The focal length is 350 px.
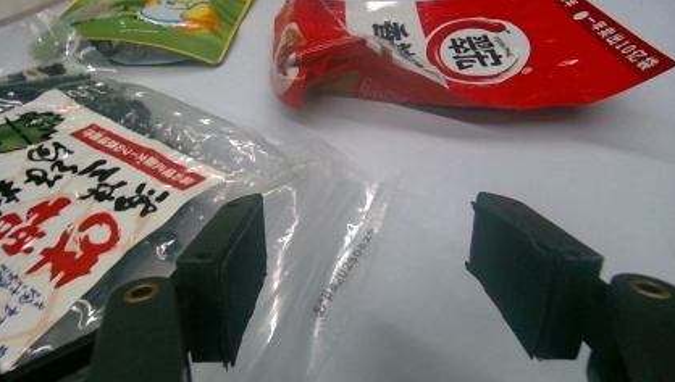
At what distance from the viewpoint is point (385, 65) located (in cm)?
19.7

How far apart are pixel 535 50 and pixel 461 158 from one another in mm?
105

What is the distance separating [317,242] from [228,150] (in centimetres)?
8.0

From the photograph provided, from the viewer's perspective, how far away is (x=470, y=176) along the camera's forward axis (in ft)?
0.598

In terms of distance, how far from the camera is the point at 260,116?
0.216m

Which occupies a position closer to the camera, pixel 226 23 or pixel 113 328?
pixel 113 328

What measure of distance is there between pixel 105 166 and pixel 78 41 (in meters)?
0.145

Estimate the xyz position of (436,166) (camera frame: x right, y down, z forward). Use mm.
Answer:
(53, -13, 187)

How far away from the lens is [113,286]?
12.3 cm

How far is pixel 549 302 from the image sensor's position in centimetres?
6.8

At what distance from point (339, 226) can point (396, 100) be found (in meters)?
0.096

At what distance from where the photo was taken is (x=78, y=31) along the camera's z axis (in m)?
0.246

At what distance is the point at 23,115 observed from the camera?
0.176m

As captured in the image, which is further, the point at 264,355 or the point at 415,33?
the point at 415,33

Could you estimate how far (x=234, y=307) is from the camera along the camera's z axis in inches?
2.89

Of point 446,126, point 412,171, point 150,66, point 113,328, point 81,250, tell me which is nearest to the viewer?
point 113,328

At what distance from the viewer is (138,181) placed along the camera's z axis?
0.151 metres

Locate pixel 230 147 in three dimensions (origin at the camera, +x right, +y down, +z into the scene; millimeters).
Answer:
(-61, -25, 201)

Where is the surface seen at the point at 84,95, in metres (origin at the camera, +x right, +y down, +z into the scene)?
(-0.140, -0.053, 0.194)

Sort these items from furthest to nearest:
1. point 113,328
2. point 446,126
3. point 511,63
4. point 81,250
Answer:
point 511,63 → point 446,126 → point 81,250 → point 113,328

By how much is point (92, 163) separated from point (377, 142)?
0.140m

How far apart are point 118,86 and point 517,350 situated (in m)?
0.241

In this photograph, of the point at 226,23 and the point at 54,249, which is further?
the point at 226,23
